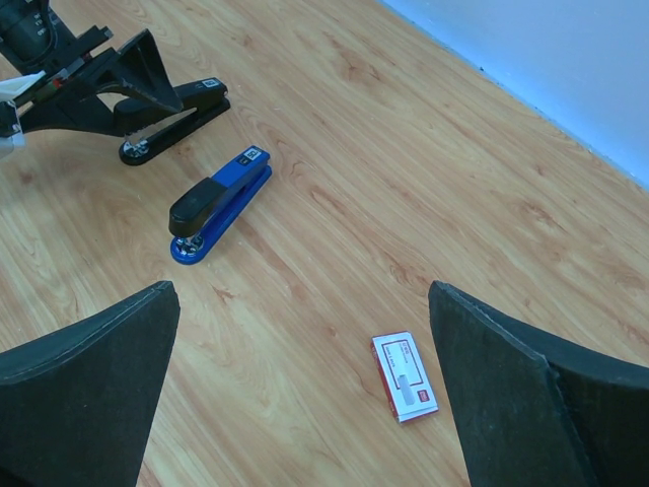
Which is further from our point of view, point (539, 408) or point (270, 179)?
point (270, 179)

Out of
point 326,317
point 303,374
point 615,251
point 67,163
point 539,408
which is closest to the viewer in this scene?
point 539,408

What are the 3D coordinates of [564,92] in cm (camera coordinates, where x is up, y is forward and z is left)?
(20.8, 61.0, -33.1)

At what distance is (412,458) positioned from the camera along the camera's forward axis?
37.3cm

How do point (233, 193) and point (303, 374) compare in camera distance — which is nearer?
point (303, 374)

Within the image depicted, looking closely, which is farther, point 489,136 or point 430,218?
point 489,136

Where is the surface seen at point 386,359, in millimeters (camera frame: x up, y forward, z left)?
(-106, 400, -56)

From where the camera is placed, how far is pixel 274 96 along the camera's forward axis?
1.887 feet

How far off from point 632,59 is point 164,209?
0.576 meters

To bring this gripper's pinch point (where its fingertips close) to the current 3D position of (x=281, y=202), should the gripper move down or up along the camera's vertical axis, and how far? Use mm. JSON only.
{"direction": "up", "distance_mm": 63}

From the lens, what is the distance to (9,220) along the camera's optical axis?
1.428ft

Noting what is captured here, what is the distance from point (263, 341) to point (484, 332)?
1.063ft

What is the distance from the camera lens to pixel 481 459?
10.9cm

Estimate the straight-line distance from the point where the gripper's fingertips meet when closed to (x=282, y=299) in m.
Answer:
0.286

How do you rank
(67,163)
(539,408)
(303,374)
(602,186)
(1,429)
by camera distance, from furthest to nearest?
1. (602,186)
2. (67,163)
3. (303,374)
4. (539,408)
5. (1,429)

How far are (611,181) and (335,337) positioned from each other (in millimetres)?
427

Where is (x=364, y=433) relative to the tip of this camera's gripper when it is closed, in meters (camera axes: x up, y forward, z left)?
(-0.147, 0.229, -0.047)

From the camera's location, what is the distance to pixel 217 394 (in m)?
0.378

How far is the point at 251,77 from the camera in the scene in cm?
58.8

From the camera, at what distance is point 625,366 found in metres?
0.078

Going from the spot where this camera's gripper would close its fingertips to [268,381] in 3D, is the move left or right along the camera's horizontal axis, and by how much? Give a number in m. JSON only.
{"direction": "left", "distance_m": 0.038}

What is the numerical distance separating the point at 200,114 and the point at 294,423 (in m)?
0.374

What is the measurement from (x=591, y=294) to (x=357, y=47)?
0.457 metres

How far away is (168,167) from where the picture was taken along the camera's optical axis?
1.622ft

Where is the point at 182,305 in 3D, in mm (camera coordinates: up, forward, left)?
(-60, 414, 138)

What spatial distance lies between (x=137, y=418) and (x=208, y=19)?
2.190ft

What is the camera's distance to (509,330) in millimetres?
99
